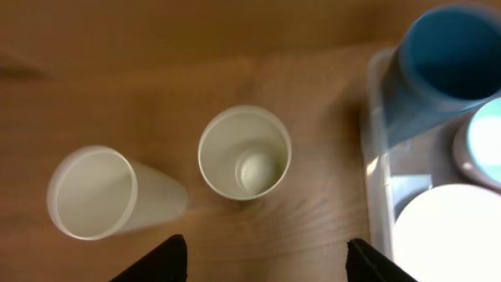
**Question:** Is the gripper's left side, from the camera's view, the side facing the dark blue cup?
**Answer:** no

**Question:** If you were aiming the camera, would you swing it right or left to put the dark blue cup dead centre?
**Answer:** right

